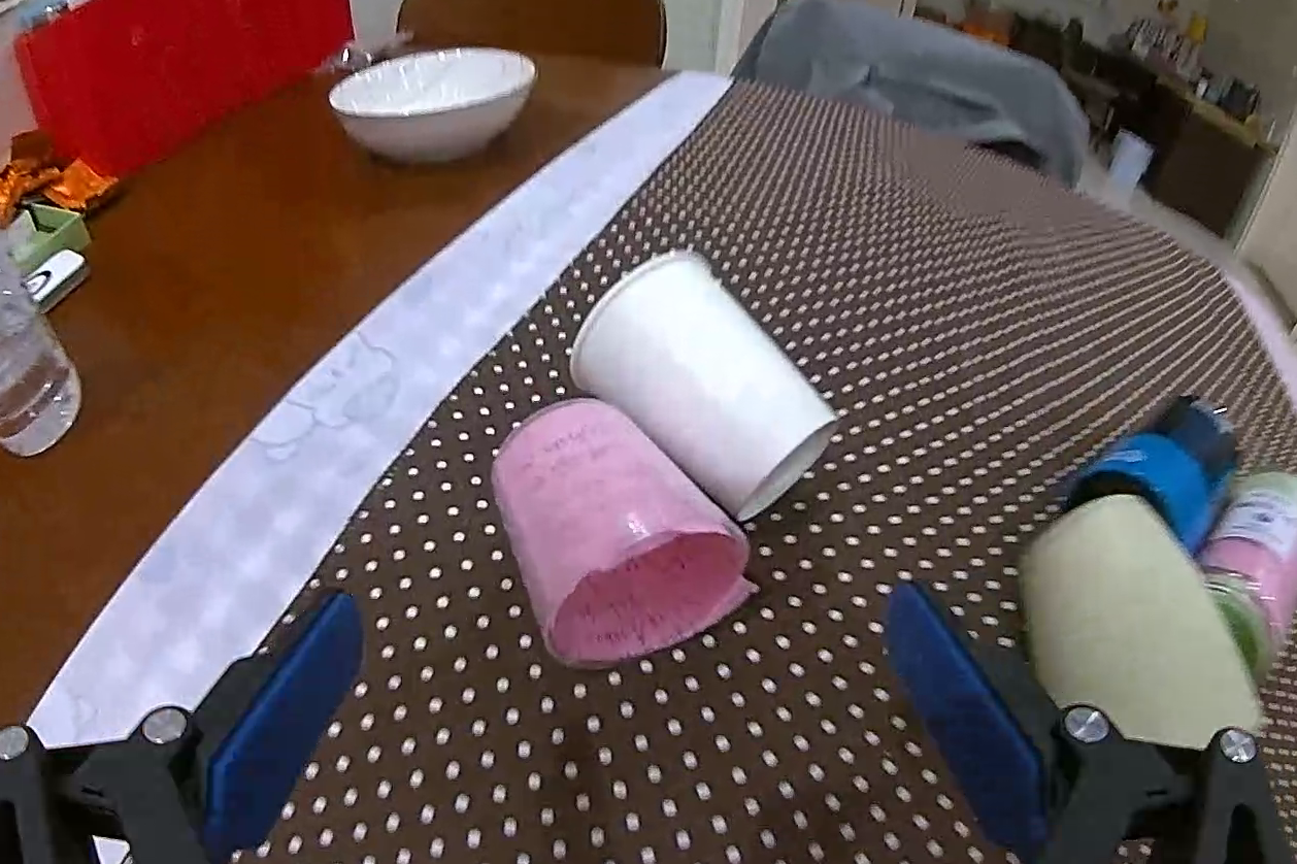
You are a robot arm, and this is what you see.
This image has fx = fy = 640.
**Sanity check: how long is the pink cup at pixel (665, 583) really?**
Roughly 88 mm.

**What width must the gripper clear to close on the pink cup at pixel (665, 583)?**
Roughly 59 mm.

**Which object has the greater depth, the red bag at pixel (230, 5) or the white cup at pixel (670, 350)?**
The red bag.

